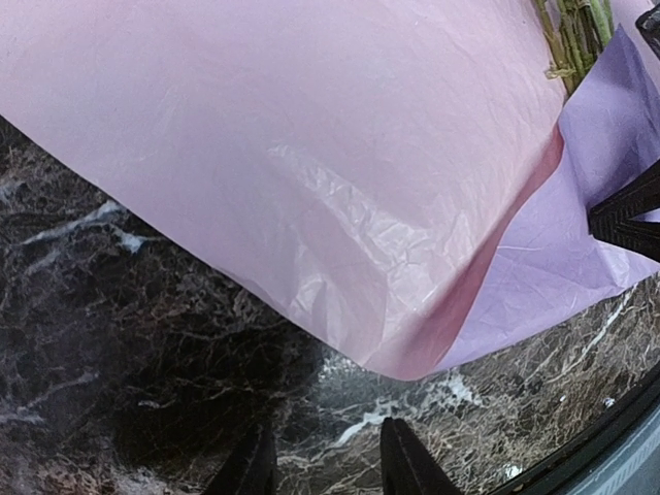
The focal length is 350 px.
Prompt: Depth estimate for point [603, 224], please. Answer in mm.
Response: 157mm or so.

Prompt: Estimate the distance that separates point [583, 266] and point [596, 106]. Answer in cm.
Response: roughly 10.7cm

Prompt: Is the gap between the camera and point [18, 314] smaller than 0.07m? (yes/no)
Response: no

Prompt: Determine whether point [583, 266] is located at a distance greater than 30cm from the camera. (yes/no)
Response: no

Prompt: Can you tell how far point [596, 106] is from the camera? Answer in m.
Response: About 0.168m.

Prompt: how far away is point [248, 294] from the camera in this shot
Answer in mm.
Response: Estimated at 124mm.

